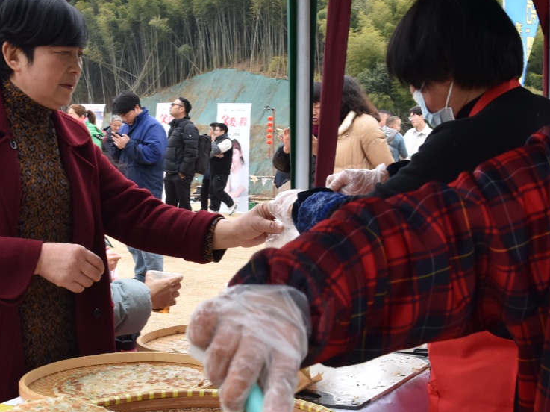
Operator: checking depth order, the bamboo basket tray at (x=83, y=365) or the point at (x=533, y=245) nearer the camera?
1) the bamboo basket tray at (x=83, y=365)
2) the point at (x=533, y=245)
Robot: 2
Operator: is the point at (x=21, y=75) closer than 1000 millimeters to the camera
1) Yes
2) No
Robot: 2
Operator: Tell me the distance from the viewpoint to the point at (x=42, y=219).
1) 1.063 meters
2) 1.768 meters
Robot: 2
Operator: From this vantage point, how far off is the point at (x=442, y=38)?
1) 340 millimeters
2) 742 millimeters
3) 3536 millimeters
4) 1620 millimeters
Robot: 4
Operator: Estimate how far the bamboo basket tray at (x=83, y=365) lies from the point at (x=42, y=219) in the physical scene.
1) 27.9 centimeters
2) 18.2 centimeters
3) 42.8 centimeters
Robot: 1
